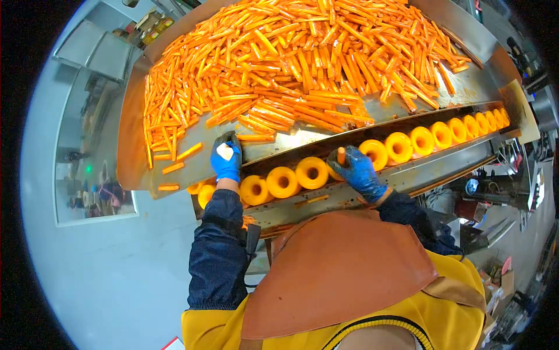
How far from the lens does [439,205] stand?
1026 millimetres

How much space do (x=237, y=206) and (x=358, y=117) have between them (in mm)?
350

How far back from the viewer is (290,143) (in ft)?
1.50

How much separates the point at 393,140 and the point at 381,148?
0.152 feet

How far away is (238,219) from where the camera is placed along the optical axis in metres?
0.36

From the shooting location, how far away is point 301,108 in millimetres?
419

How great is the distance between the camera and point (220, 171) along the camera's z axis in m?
0.42

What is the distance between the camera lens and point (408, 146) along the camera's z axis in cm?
42.7

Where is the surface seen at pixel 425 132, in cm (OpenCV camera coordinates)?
(38.0, -13.5, 41.0)

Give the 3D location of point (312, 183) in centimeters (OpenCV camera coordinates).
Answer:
(4.6, 1.1, 47.9)

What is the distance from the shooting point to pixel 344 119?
0.41 metres

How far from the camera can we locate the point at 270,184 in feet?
1.62

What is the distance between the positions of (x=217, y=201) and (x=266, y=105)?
275mm

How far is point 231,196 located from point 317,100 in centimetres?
30.6

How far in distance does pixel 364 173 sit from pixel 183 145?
58.5cm

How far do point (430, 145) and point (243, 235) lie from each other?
0.55 meters

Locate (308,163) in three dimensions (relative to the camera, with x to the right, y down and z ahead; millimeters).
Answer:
(35, -41, 471)

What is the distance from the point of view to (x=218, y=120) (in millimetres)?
493
